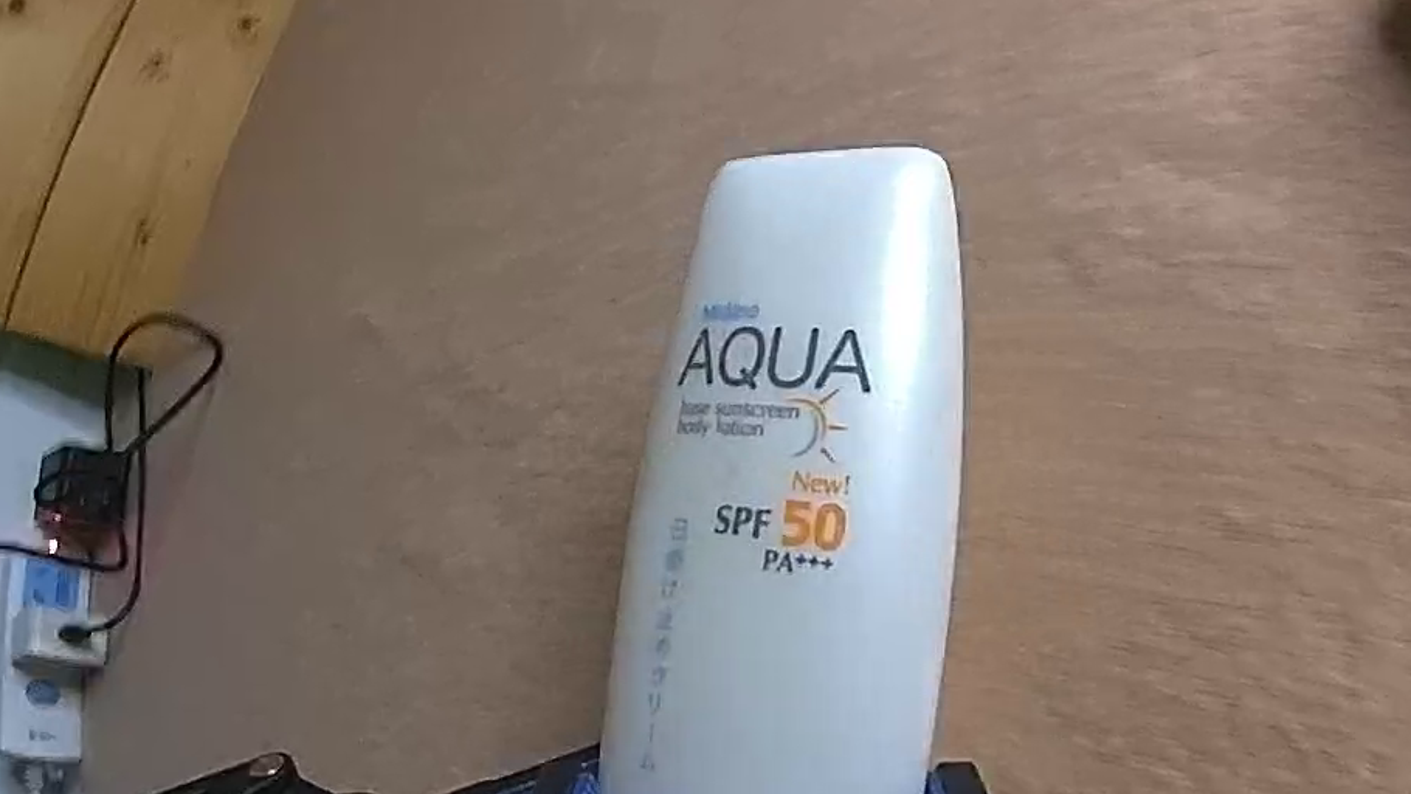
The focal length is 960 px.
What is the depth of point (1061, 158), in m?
0.14
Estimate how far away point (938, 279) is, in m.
0.12
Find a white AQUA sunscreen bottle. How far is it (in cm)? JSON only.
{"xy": [779, 645], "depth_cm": 11.0}
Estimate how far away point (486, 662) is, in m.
0.20
